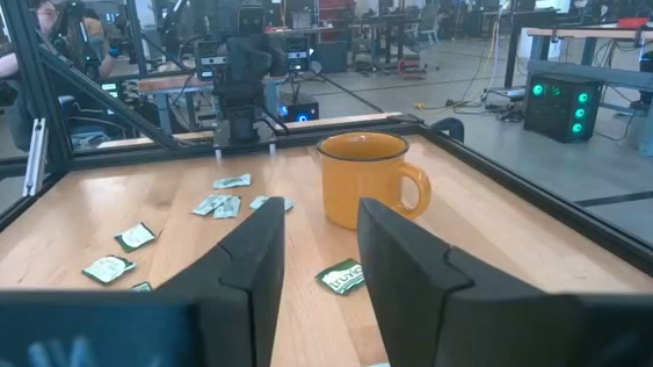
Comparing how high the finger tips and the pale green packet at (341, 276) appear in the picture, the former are higher.
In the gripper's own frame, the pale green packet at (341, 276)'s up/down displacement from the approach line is 0.184 m down.
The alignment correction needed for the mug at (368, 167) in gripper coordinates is 0.081 m to the right and 0.100 m down.
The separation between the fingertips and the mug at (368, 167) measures 0.322 m.
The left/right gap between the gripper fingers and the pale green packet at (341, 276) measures 0.045 m to the right.
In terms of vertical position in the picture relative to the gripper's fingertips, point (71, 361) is further down.
